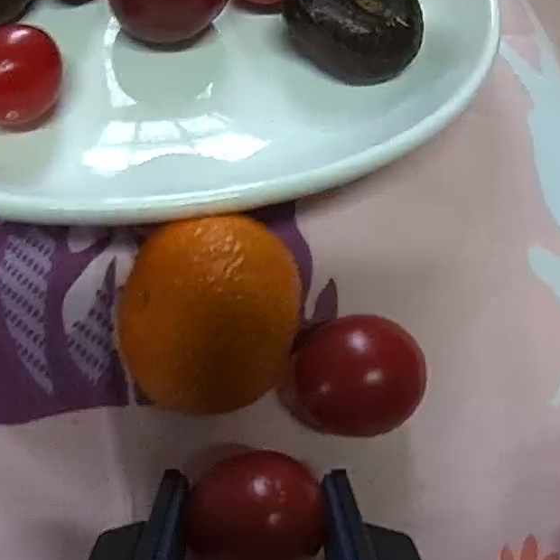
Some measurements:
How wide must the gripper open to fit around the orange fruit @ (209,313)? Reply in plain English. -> Roughly 3.9 cm.
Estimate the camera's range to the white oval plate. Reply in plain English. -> It's 15.7 cm away.
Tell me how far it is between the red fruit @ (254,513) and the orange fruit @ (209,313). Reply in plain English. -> Somewhere around 4.0 cm.
